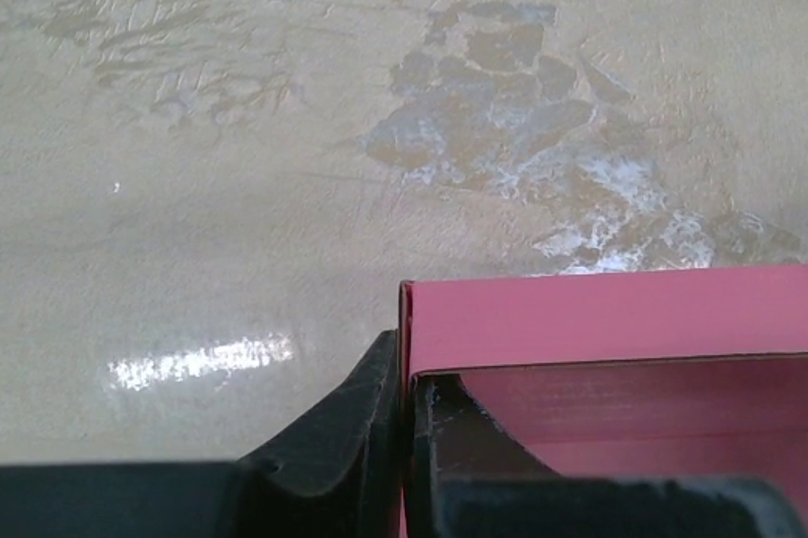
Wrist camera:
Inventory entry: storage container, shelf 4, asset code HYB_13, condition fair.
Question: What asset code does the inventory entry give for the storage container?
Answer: The asset code given for the storage container is HYB_13.

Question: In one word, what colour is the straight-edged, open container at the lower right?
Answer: Pink

Question: Looking at this frame, should the TCP go left to align with the paper box @ (639, 320)? Write 1 for yes and 0 for no.
Answer: 0

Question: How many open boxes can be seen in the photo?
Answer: One box

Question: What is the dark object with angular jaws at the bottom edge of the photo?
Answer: A robot gripper

